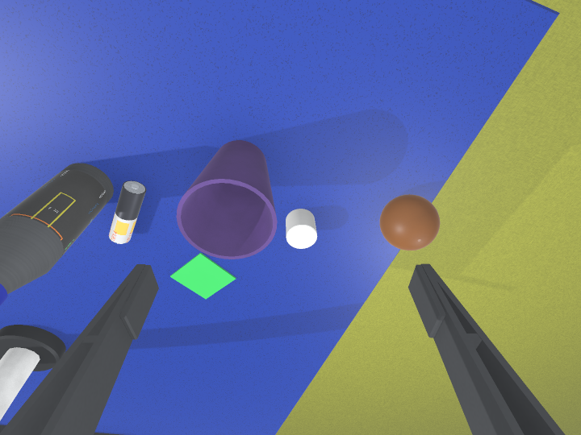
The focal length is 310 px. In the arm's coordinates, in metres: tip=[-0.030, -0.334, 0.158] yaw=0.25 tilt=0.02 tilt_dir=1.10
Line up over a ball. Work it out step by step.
Ball: pixel (409, 222)
Going straight down, the gripper lands at: (281, 106)
Gap right in the image ≈ 0.118 m
Gap up in the image ≈ -0.090 m
Image right, in the arm's axes = (cos(yaw), sin(yaw)) = (cos(0.25), sin(0.25)) = (0.969, 0.247)
Image up, in the arm's axes = (-sin(yaw), cos(yaw)) = (-0.247, 0.969)
Move = gap right * image right + gap up * image up = 0.118 * (0.969, 0.247) + (-0.090) * (-0.247, 0.969) = (0.137, -0.058) m
Target = tip + move = (-0.030, -0.334) + (0.137, -0.058) = (0.107, -0.392) m
Length of the move = sqrt(0.137^2 + (-0.058)^2) = 0.149 m
Lined up already (within 0.02 m)? 0.149 >= 0.02, so no
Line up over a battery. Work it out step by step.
Battery: pixel (127, 211)
Going straight down, the gripper lands at: (281, 106)
Gap right in the image ≈ -0.152 m
Gap up in the image ≈ -0.096 m
Image right, in the arm's axes = (cos(yaw), sin(yaw)) = (cos(0.25), sin(0.25)) = (0.969, 0.247)
Image up, in the arm's axes = (-sin(yaw), cos(yaw)) = (-0.247, 0.969)
Move = gap right * image right + gap up * image up = -0.152 * (0.969, 0.247) + (-0.096) * (-0.247, 0.969) = (-0.124, -0.131) m
Target = tip + move = (-0.030, -0.334) + (-0.124, -0.131) = (-0.154, -0.465) m
Length of the move = sqrt((-0.124)^2 + (-0.131)^2) = 0.180 m
Lined up already (within 0.02 m)? 0.180 >= 0.02, so no
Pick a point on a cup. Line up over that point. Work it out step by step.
Cup: pixel (230, 207)
Going straight down, the gripper lands at: (281, 106)
Gap right in the image ≈ -0.046 m
Gap up in the image ≈ -0.080 m
Image right, in the arm's axes = (cos(yaw), sin(yaw)) = (cos(0.25), sin(0.25)) = (0.969, 0.247)
Image up, in the arm's axes = (-sin(yaw), cos(yaw)) = (-0.247, 0.969)
Move = gap right * image right + gap up * image up = -0.046 * (0.969, 0.247) + (-0.080) * (-0.247, 0.969) = (-0.025, -0.089) m
Target = tip + move = (-0.030, -0.334) + (-0.025, -0.089) = (-0.055, -0.423) m
Length of the move = sqrt((-0.025)^2 + (-0.089)^2) = 0.092 m
Lined up already (within 0.02 m)? 0.092 >= 0.02, so no
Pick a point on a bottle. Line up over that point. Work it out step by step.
Bottle: pixel (49, 224)
Going straight down, the gripper lands at: (281, 106)
Gap right in the image ≈ -0.173 m
Gap up in the image ≈ -0.064 m
Image right, in the arm's axes = (cos(yaw), sin(yaw)) = (cos(0.25), sin(0.25)) = (0.969, 0.247)
Image up, in the arm's axes = (-sin(yaw), cos(yaw)) = (-0.247, 0.969)
Move = gap right * image right + gap up * image up = -0.173 * (0.969, 0.247) + (-0.064) * (-0.247, 0.969) = (-0.152, -0.105) m
Target = tip + move = (-0.030, -0.334) + (-0.152, -0.105) = (-0.182, -0.439) m
Length of the move = sqrt((-0.152)^2 + (-0.105)^2) = 0.185 m
Lined up already (within 0.02 m)? 0.185 >= 0.02, so no
